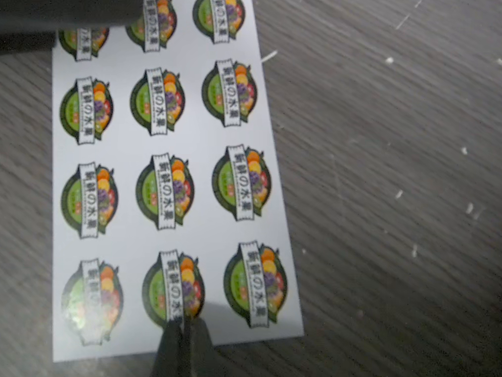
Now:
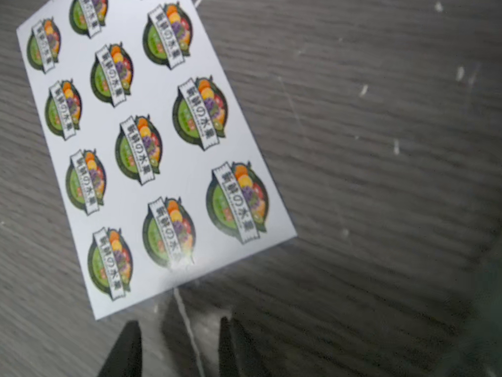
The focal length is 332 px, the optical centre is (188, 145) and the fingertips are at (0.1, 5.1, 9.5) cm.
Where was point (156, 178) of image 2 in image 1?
[176, 228]
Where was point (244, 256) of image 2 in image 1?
[248, 340]
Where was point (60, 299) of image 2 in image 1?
[28, 309]
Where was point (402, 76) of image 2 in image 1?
[429, 193]
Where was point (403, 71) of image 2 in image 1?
[430, 190]
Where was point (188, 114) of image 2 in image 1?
[230, 178]
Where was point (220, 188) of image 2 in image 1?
[243, 265]
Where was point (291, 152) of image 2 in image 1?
[327, 225]
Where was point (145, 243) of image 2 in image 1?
[144, 293]
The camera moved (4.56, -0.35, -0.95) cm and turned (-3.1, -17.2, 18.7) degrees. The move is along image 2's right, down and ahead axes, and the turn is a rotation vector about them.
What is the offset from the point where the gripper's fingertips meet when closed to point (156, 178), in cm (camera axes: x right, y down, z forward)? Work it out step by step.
Same point in image 1: (176, 228)
Lens distortion: small
Without the rotation = (176, 228) rotated by (3.1, 17.2, -18.7) degrees = (301, 196)
Shift in x = 301 - 156 = 145 px
Pixels from centre = 301 - 188 = 113 px
Depth = (focal length * move right - pixels from centre * move ahead) / shift = (332 * 4.56 - 113 * (-0.95)) / 145 = (1513.92 - (-107.35)) / 145 = 1621.27 / 145 = 11.2 cm
Right of the camera = (x - centre x) * depth / focal length = (156 - 188) * 11.2 / 332 = -1.1 cm
Down from the camera = (y - centre y) * depth / focal length = (178 - 145) * 11.2 / 332 = 1.1 cm
Offset = (right, down, depth) - fingertips = (-1.1, 1.1, 11.2) - (0.1, 5.1, 9.5) = (-1.2, -4.0, 1.7) cm
Between the fingers? no
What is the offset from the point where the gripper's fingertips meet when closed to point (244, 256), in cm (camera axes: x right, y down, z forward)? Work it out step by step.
Same point in image 1: (248, 340)
Lens distortion: small
Without the rotation = (248, 340) rotated by (3.1, 17.2, -18.7) degrees = (422, 292)
Shift in x = 422 - 244 = 178 px
Pixels from centre = 422 - 188 = 234 px
Depth = (focal length * move right - pixels from centre * move ahead) / shift = (332 * 4.56 - 234 * (-0.95)) / 178 = (1513.92 - (-222.3)) / 178 = 1736.22 / 178 = 9.8 cm
Right of the camera: about 1.6 cm
Down from the camera: about 3.0 cm
Offset = (right, down, depth) - fingertips = (1.6, 3.0, 9.8) - (0.1, 5.1, 9.5) = (1.5, -2.1, 0.3) cm
Between the fingers? maybe
